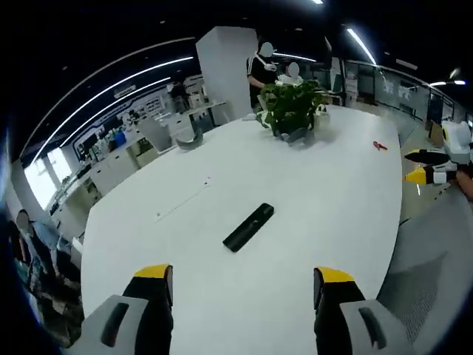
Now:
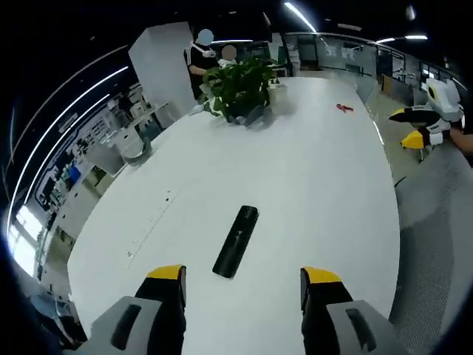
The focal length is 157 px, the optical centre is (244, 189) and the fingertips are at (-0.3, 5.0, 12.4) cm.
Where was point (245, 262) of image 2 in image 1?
[252, 244]
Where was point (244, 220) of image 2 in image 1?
[261, 213]
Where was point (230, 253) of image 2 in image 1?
[241, 234]
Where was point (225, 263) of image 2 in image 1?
[235, 240]
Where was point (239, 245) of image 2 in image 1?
[251, 230]
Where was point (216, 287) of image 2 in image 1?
[222, 257]
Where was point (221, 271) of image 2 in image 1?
[229, 245]
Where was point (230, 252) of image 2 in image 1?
[242, 233]
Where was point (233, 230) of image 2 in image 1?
[250, 218]
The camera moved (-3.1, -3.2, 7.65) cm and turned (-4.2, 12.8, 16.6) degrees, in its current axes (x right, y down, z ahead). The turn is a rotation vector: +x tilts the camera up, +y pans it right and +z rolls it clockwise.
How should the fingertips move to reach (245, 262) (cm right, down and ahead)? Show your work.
Match in image 1: (252, 244)
Lens distortion: too large to triangulate
Depth by eye ≈ 26.1 cm
Right of the camera ≈ 0.2 cm
Down from the camera ≈ 13.2 cm
From the fingertips = (right, down, depth) − fingertips = (0.2, 13.2, 26.1) − (-0.3, 5.0, 12.4) = (0.5, 8.2, 13.7) cm
Between the fingers? no
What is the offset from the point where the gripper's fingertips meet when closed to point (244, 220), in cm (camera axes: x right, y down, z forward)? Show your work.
Match in image 1: (261, 213)
Lens distortion: small
Without the rotation = (261, 213) rotated by (4.2, -12.8, -16.6) degrees = (231, 201)
Disparity in y = 201 − 220 = -19 px
Pixels from centre = 201 − 189 = 12 px
Depth = (focal length × move down − pixels from centre × move ahead) / disparity = (157 × (-3.2) − 12 × 7.65) / (-19) = (-502.4 − 91.8) / (-19) = -594.2 / (-19) = 31.3 cm
Right of the camera = (x − centre x) × depth / focal length = (244 − 244) × 31.3 / 157 = 0.0 cm
Down from the camera = (y − centre y) × depth / focal length = (220 − 189) × 31.3 / 157 = 6.2 cm
From the fingertips = (right, down, depth) − fingertips = (0.0, 6.2, 31.3) − (-0.3, 5.0, 12.4) = (0.3, 1.2, 18.9) cm
Between the fingers? no
